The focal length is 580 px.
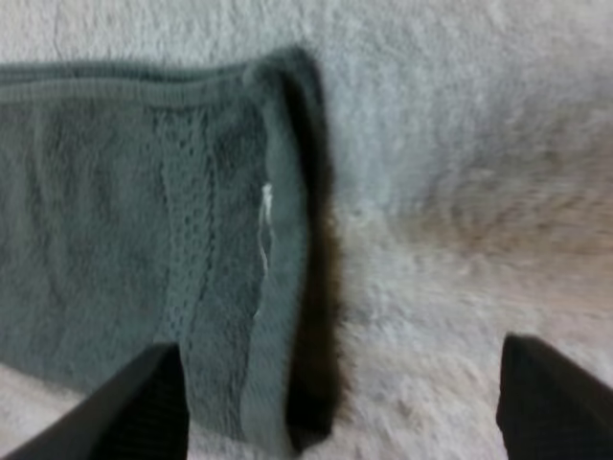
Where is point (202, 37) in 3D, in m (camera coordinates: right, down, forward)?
(-0.039, -0.071, 0.208)

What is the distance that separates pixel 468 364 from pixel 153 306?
0.444 feet

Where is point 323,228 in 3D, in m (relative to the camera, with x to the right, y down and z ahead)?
(0.003, -0.004, 0.196)

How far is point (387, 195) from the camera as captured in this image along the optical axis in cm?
18.0

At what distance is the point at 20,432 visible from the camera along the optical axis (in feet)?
1.155

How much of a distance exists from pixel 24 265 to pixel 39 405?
0.293 ft

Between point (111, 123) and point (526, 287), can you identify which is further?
point (111, 123)

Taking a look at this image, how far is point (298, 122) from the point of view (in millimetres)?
191

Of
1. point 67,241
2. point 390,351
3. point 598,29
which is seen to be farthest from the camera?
point 67,241

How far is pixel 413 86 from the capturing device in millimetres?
168

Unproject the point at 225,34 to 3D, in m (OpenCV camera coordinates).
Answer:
(-0.030, -0.070, 0.202)

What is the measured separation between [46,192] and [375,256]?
0.548 feet

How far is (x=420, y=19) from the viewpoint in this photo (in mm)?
163

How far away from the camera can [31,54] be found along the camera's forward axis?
0.860ft

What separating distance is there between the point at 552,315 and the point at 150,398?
4.50 inches

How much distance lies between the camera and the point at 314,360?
0.694 feet

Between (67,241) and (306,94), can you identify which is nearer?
(306,94)

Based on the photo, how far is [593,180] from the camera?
149 millimetres

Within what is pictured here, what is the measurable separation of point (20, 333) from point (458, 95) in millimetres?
260

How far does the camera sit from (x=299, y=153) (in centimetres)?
19.3

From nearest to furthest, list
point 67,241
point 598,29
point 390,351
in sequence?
point 598,29 → point 390,351 → point 67,241

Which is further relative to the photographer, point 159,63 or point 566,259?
point 159,63

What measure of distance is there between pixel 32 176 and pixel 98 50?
0.074 m
